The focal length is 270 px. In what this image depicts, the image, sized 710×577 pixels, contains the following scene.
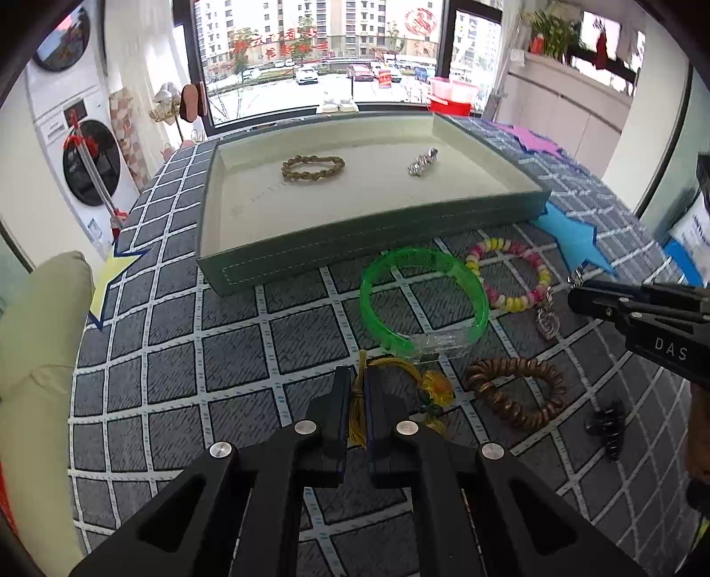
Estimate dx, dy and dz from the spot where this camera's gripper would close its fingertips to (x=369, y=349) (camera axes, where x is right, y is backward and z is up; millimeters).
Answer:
(6, -10, 11)

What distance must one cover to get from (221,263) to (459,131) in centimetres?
31.2

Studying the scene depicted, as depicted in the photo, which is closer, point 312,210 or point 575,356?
point 575,356

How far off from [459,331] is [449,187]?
0.532 feet

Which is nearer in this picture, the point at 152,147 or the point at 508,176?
the point at 508,176

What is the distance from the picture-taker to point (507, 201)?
181mm

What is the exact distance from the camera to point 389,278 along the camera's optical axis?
0.17 metres

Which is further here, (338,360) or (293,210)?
(293,210)

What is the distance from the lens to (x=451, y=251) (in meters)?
0.18

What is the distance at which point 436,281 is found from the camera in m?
0.17

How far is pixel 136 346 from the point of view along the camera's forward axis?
13.6cm

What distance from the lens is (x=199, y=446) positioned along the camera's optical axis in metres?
0.11

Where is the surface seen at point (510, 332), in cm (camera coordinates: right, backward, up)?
(9.2, -14.7, -1.7)

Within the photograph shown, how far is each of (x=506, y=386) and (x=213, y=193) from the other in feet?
0.84

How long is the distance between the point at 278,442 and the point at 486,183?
0.29 m

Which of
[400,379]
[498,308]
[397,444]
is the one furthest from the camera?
[498,308]

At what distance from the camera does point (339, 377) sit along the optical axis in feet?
0.35

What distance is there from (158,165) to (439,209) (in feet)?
6.41

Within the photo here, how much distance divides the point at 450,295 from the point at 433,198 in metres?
0.10

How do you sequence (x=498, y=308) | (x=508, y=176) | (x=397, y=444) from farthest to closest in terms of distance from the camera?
1. (x=508, y=176)
2. (x=498, y=308)
3. (x=397, y=444)

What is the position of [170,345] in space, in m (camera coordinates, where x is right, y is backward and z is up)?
(-0.114, -0.137, -0.026)

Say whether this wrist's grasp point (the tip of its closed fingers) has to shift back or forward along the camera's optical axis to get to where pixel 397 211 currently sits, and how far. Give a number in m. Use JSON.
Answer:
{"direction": "forward", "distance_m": 0.023}

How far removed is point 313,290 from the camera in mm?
162

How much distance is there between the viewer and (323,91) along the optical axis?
1.50m

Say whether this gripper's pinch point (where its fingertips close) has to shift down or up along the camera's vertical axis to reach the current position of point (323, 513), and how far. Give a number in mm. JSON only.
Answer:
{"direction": "down", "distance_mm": 57}

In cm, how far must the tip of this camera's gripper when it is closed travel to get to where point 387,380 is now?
1.5

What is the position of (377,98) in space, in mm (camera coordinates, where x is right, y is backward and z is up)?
(143, -1599, 1510)
